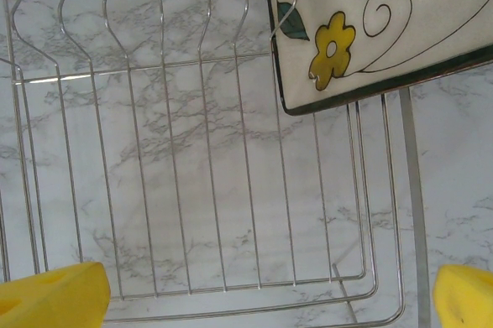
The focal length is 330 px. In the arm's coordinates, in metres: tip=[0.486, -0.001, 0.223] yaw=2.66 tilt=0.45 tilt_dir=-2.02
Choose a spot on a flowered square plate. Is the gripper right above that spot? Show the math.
Flowered square plate: at (403, 17)
Spot straight below the gripper: (275, 197)
Error right in the image ≈ 0.062 m
Error up in the image ≈ 0.104 m
Image right, in the arm's axes = (cos(yaw), sin(yaw)) = (cos(2.66), sin(2.66)) = (-0.886, 0.463)
Image up, in the arm's axes = (-sin(yaw), cos(yaw)) = (-0.463, -0.886)
Move = error right × image right + error up × image up = 0.062 × (-0.886, 0.463) + 0.104 × (-0.463, -0.886) = (-0.103, -0.063) m
New position = tip + move = (0.486, -0.001) + (-0.103, -0.063) = (0.383, -0.064) m
Length of the move = √((-0.103)² + (-0.063)²) = 0.121 m
Lined up (within 0.02 m)? 0.121 ≥ 0.02, so no
